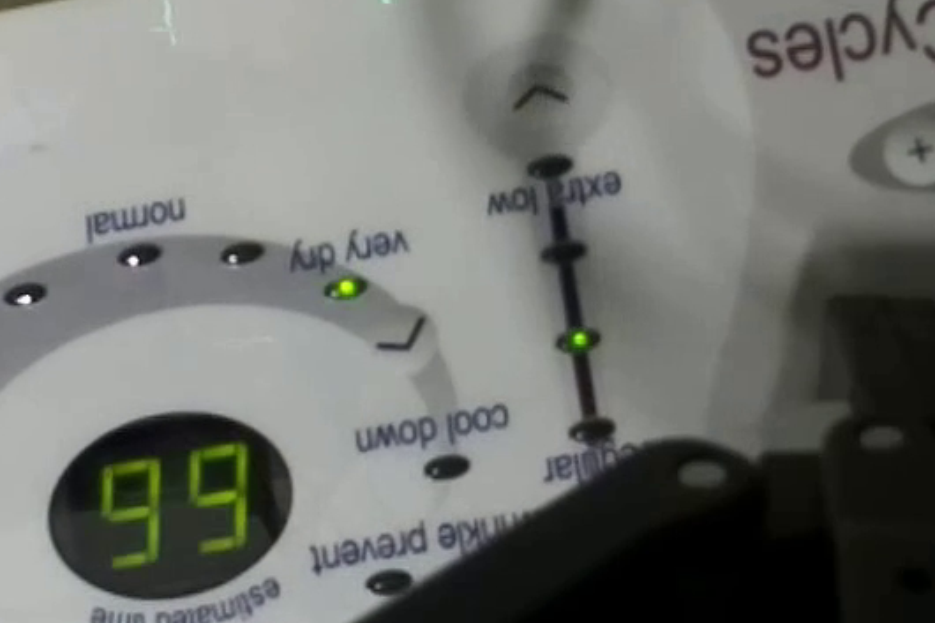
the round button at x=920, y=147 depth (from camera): 186 mm
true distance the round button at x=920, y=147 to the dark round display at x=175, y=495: 116 mm
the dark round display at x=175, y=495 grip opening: 34 mm
